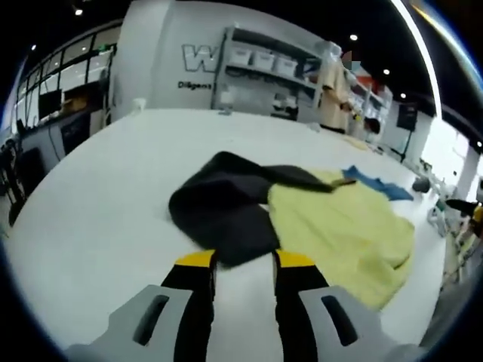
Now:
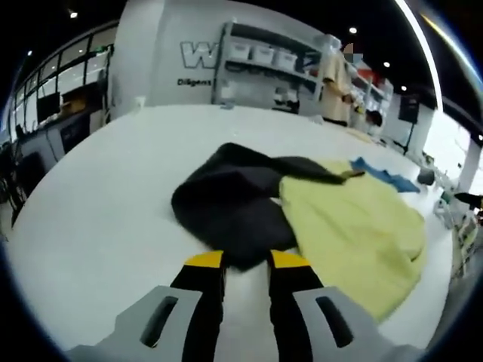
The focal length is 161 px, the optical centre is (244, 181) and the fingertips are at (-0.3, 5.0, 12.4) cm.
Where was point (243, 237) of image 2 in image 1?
[231, 240]
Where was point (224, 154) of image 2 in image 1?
[218, 162]
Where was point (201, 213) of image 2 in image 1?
[194, 217]
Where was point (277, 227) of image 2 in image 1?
[264, 232]
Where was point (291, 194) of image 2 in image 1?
[279, 202]
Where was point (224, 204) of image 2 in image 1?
[216, 209]
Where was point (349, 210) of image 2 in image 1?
[335, 217]
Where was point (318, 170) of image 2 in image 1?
[308, 179]
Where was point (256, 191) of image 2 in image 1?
[245, 198]
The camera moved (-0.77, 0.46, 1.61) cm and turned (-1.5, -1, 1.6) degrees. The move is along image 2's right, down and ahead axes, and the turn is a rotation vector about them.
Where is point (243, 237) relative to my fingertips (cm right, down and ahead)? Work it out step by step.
Same point in image 1: (231, 240)
Lens distortion: small
With the camera's turn undone = (231, 240) rotated by (1.5, 1, -1.6) degrees = (236, 235)
Parallax in x = 236 - 243 = -7 px, too small to triangulate
Depth ≈ 13.5 cm
Right of the camera ≈ -0.2 cm
Down from the camera ≈ 5.0 cm
From the fingertips = (right, down, depth) - fingertips = (-0.2, 5.0, 13.5) - (-0.3, 5.0, 12.4) = (0.1, 0.0, 1.1) cm
Between the fingers? maybe
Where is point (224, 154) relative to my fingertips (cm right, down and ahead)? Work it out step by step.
Same point in image 1: (218, 162)
Lens distortion: small
With the camera's turn undone = (218, 162) rotated by (1.5, 1, -1.6) degrees = (220, 158)
Parallax in x = 220 - 224 = -4 px, too small to triangulate
Depth ≈ 23.9 cm
Right of the camera = (x - centre x) * depth / focal length = (224 - 244) * 23.9 / 161 = -3.0 cm
Down from the camera = (y - centre y) * depth / focal length = (154 - 181) * 23.9 / 161 = -4.0 cm
From the fingertips = (right, down, depth) - fingertips = (-3.0, -4.0, 23.9) - (-0.3, 5.0, 12.4) = (-2.7, -9.0, 11.5) cm
Between the fingers? no
